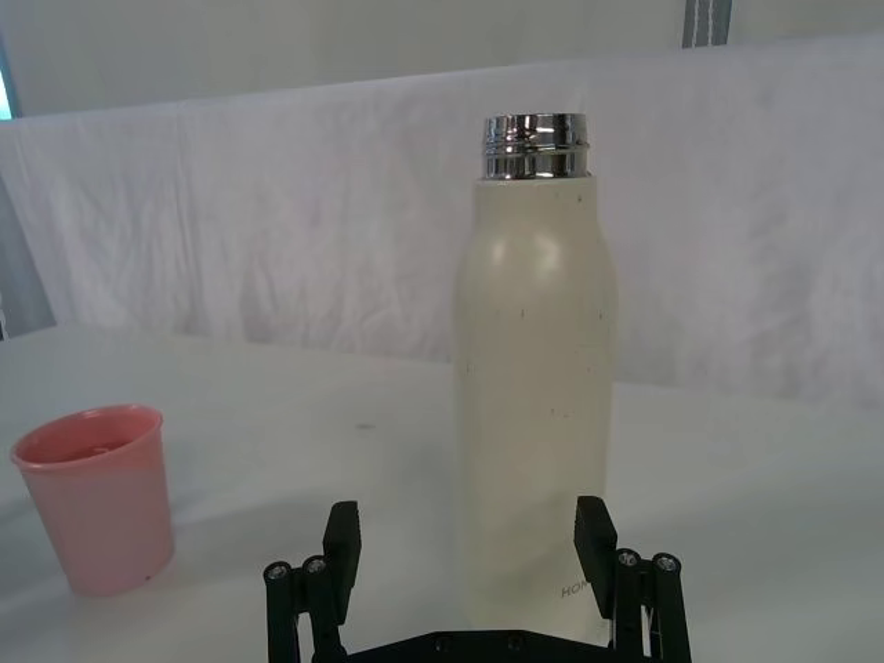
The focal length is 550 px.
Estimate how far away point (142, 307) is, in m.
0.843
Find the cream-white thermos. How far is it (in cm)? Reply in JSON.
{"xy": [535, 387], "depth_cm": 20.7}
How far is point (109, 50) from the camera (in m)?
1.019
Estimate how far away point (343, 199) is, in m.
0.659
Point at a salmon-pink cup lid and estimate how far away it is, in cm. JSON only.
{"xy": [94, 495], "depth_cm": 25.8}
